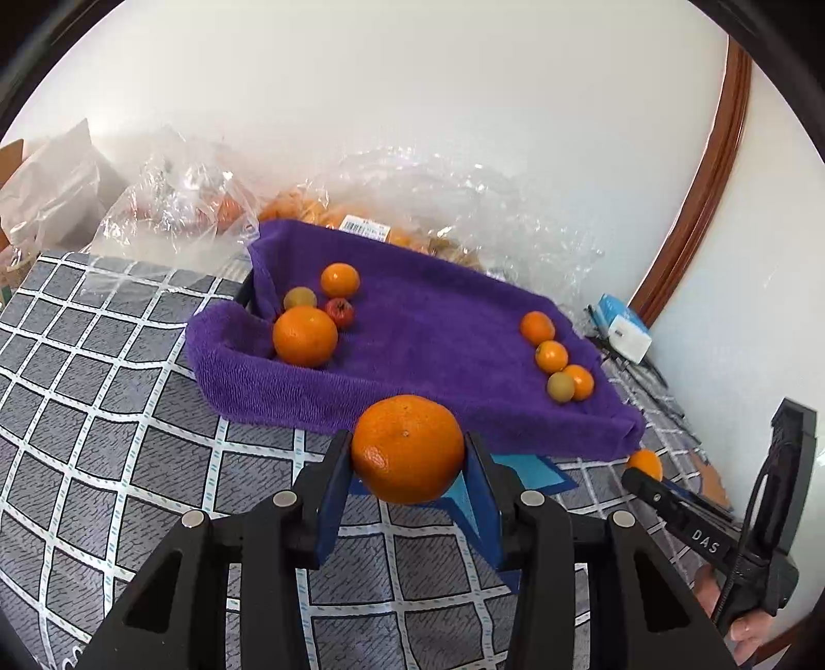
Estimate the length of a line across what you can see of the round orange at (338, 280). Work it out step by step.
Physical span ~ 3.2 cm
Opposite edges: (320, 280), (360, 280)
Span in the image = 360 - 320 = 40 px
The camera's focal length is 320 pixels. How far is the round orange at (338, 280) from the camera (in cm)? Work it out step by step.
Depth = focal length * physical span / span in the image = 320 * 3.2 / 40 = 25.6 cm
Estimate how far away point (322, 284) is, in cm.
24.5
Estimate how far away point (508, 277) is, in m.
0.391
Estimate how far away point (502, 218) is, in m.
0.412
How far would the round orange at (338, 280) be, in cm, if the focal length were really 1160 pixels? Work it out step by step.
Depth = focal length * physical span / span in the image = 1160 * 3.2 / 40 = 92.8 cm
